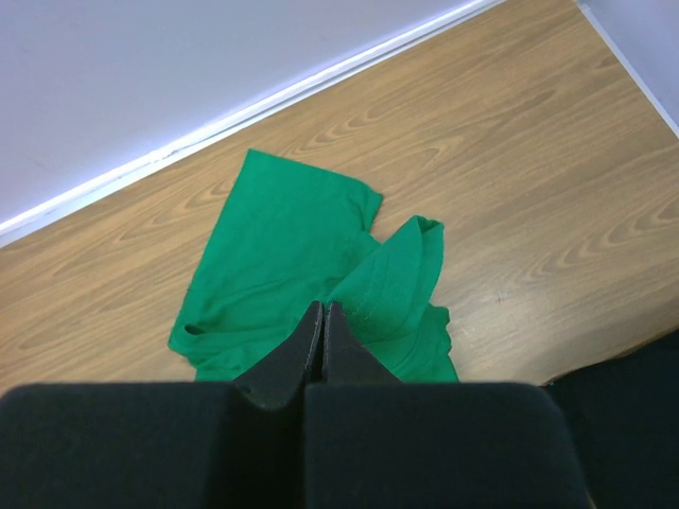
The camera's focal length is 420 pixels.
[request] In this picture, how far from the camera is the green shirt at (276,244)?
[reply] Depth: 45.5 cm.
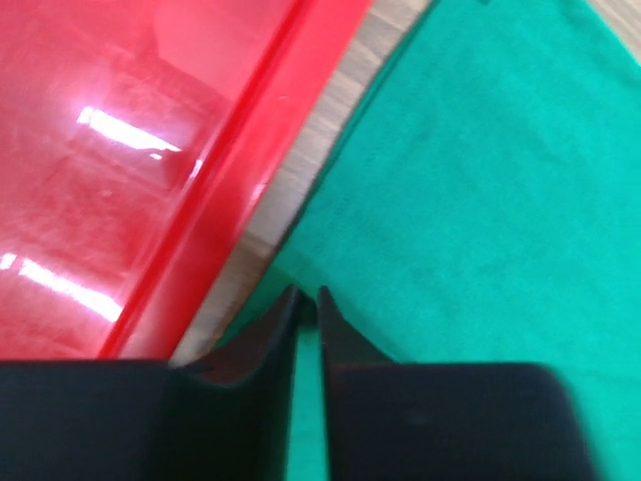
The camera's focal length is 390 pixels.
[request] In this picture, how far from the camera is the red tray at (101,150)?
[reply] Depth: 15.6 cm.
